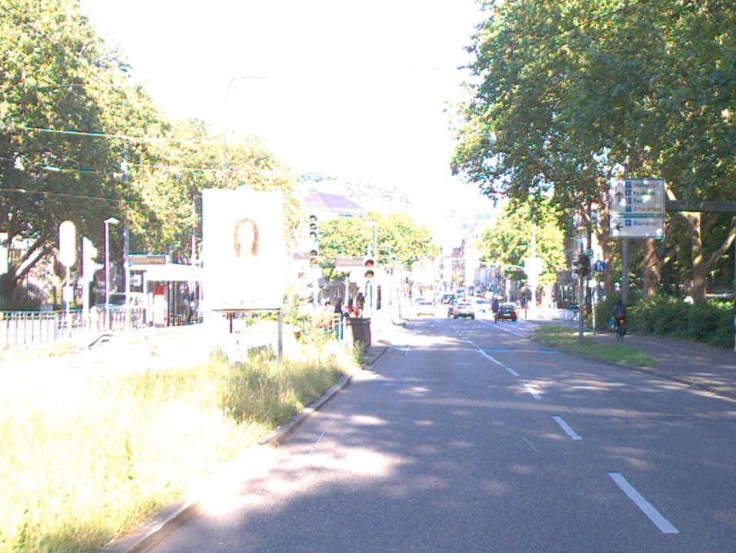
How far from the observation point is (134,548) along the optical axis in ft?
24.9

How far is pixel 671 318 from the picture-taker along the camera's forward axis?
50.4 m

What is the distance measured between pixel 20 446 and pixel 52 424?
1.44 meters

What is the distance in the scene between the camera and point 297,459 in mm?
12560

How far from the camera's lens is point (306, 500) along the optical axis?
9.90 m

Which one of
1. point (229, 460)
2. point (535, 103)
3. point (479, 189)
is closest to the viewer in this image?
point (229, 460)

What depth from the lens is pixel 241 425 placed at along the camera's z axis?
13.3m

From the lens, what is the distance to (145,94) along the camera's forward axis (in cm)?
7838

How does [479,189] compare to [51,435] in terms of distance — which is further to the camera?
[479,189]

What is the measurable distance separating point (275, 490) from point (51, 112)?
4411cm

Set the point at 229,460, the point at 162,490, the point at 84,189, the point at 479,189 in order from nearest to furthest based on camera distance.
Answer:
the point at 162,490, the point at 229,460, the point at 479,189, the point at 84,189

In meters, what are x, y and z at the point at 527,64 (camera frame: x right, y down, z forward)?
(5.90, -7.50, 46.05)

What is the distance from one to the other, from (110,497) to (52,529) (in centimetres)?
75

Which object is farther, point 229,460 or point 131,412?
point 229,460

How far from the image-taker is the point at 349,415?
16927 millimetres

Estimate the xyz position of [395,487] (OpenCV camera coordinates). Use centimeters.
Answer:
(23, 169, 1049)

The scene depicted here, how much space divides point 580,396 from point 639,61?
12.7m

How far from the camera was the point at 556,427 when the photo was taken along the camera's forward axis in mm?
15594

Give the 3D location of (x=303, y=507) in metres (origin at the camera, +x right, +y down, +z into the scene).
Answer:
(-0.49, 1.68, 9.61)

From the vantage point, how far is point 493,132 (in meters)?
59.7

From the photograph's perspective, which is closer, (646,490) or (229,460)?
(646,490)

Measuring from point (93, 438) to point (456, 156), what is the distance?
179 ft

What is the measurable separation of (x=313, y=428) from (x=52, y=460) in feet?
24.2
